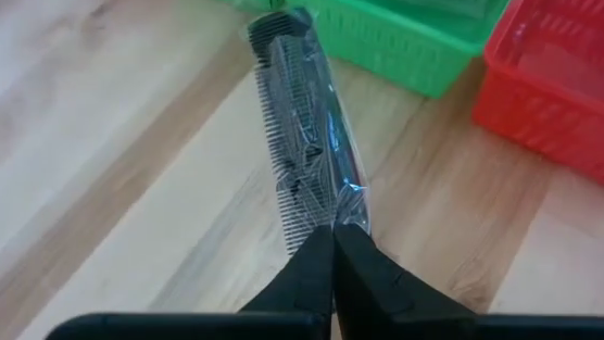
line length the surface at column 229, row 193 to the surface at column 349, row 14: 4.2 inches.
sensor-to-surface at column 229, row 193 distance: 7.4 inches.
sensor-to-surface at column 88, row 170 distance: 7.9 inches.
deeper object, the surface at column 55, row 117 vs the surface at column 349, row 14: The surface at column 55, row 117.
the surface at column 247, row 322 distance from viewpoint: 1.3 inches.
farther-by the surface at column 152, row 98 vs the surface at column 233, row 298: 2.0 inches.
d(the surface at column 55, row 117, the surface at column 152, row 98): 2.5 inches.
